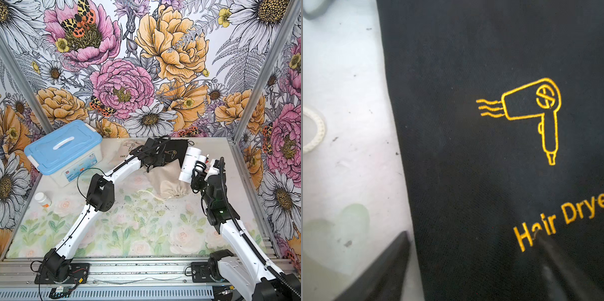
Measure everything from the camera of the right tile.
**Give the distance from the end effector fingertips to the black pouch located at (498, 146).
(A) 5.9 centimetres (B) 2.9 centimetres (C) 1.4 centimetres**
A

